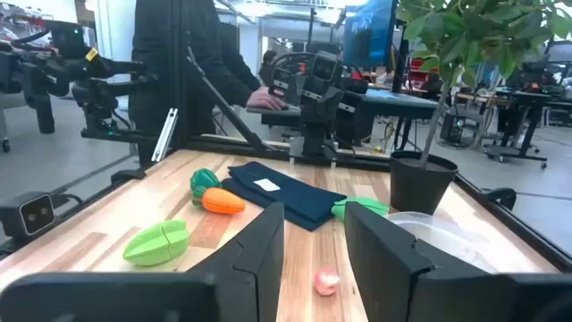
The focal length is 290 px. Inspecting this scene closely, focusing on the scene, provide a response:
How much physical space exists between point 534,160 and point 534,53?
198.05 inches

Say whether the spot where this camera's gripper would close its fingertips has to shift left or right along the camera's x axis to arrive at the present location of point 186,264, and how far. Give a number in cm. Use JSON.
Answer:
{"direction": "left", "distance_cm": 13.6}

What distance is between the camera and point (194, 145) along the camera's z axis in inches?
30.98

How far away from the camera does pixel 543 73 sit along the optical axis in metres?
3.814

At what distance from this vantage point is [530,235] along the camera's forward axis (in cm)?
48.3

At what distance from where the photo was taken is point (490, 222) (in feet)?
1.775

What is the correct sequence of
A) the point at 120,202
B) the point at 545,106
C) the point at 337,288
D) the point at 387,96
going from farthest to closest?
the point at 545,106
the point at 387,96
the point at 120,202
the point at 337,288

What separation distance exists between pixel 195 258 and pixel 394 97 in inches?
44.42

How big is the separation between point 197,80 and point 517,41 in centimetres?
64.6

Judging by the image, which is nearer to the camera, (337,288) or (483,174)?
(337,288)

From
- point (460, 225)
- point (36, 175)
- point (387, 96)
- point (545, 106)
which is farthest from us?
point (545, 106)

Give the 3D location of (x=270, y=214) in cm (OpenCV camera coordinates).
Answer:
(-0.5, 1.7, 9.3)

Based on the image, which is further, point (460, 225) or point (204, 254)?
point (460, 225)

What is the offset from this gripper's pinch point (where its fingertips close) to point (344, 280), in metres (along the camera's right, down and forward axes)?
(0.062, 0.128, 0.251)

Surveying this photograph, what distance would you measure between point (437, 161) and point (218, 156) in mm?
514

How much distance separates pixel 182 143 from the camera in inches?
30.80

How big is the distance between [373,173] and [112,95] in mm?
723

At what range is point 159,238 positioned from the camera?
35.2 centimetres

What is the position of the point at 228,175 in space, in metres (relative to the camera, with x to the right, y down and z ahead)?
(-0.129, 0.029, 0.642)

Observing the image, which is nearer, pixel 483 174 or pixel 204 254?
pixel 204 254

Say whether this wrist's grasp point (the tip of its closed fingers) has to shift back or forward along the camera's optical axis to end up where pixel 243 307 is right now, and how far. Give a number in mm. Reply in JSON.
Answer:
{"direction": "back", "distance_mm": 60}

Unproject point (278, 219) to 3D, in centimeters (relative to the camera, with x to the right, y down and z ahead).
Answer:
(-0.2, 1.7, 8.8)

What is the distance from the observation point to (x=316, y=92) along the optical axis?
1.916 ft

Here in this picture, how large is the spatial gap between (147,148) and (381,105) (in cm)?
87.7

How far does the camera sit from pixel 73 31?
64.6 centimetres

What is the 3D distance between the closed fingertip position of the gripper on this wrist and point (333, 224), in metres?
0.393

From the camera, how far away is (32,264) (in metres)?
0.335
